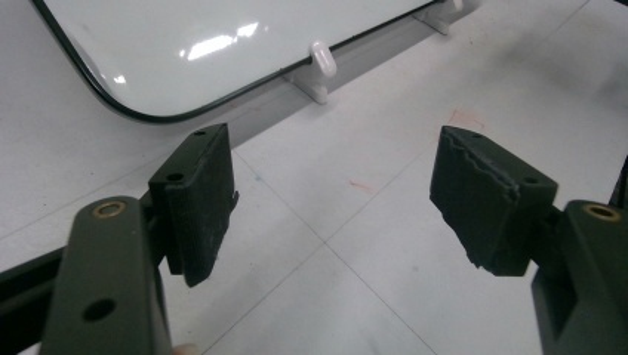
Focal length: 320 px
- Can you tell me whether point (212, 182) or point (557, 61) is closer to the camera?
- point (212, 182)
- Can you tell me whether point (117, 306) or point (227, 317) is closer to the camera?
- point (117, 306)
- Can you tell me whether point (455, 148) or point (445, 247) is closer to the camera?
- point (455, 148)
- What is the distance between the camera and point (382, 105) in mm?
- 230 mm
